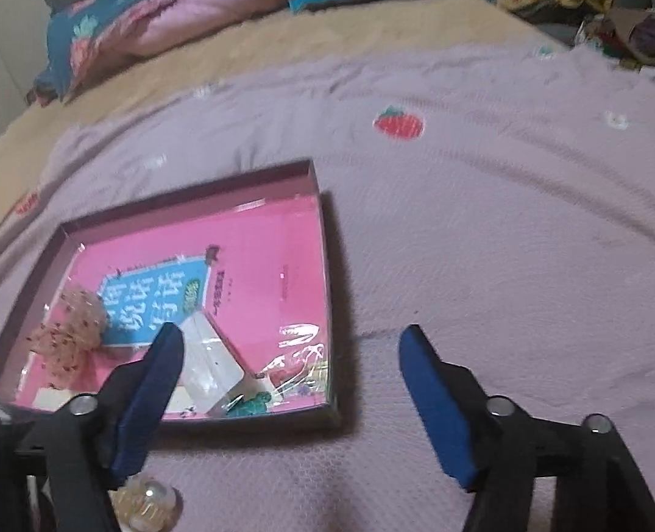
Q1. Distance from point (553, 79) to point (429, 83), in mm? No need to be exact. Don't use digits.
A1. One hundred ninety-two millimetres.

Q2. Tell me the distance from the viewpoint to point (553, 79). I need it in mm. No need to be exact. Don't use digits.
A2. Four hundred thirteen millimetres.

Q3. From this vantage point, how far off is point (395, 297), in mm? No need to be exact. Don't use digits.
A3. Two hundred fifty-five millimetres.

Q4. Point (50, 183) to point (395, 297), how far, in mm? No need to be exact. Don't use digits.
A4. Five hundred fifty-five millimetres.

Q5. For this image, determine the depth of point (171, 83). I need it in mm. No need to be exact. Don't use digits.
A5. Seven hundred forty millimetres.

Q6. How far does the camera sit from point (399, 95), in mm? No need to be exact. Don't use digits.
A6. Four hundred forty-five millimetres.

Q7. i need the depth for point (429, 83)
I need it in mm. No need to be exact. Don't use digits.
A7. Four hundred fifty-three millimetres.

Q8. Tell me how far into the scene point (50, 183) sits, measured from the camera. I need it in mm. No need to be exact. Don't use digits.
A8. Four hundred seventy-one millimetres.

